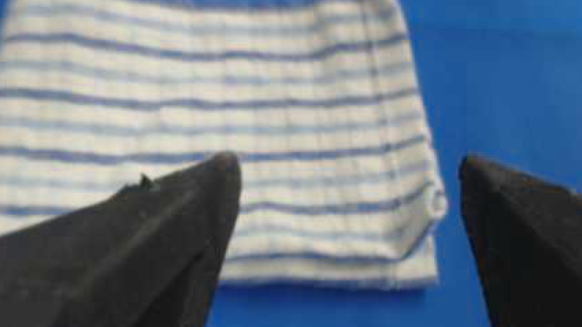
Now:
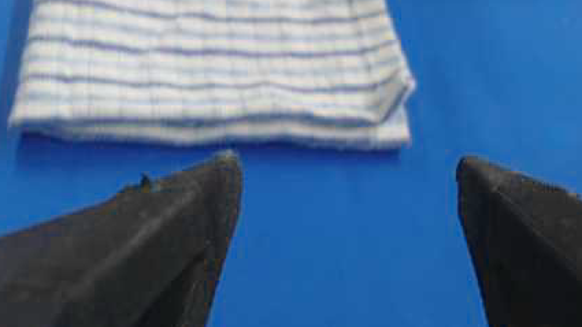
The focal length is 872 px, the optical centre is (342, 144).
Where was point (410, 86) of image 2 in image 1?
[440, 210]
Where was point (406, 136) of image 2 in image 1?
[433, 273]
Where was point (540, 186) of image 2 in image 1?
on the gripper
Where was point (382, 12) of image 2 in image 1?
[412, 92]
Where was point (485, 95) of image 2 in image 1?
hidden
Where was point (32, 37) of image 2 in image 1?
out of view
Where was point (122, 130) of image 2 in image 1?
hidden
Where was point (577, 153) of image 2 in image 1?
out of view
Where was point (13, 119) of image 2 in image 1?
out of view
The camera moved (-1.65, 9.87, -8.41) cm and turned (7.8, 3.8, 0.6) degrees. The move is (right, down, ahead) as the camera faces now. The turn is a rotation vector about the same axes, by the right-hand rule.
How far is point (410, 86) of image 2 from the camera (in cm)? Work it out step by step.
In image 1: (440, 210)
Lens distortion: small
With the camera's turn undone = (440, 210) rotated by (-7.8, -3.8, -0.6) degrees = (384, 330)
Shift in y = 330 - 86 = 244 px
Pixels from centre = 330 - 144 = 186 px
Depth = (focal length × move down - pixels from centre × move ahead) / shift = (872 × 9.87 - 186 × (-8.41)) / 244 = (8606.64 - (-1564.26)) / 244 = 10170.9 / 244 = 41.7 cm
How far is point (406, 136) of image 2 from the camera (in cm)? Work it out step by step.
In image 1: (433, 273)
Lens distortion: small
With the camera's turn undone = (433, 273) rotated by (-7.8, -3.8, -0.6) degrees = (379, 396)
Shift in y = 396 - 136 = 260 px
Pixels from centre = 396 - 144 = 252 px
Depth = (focal length × move down - pixels from centre × move ahead) / shift = (872 × 9.87 - 252 × (-8.41)) / 260 = (8606.64 - (-2119.32)) / 260 = 10725.96 / 260 = 41.3 cm
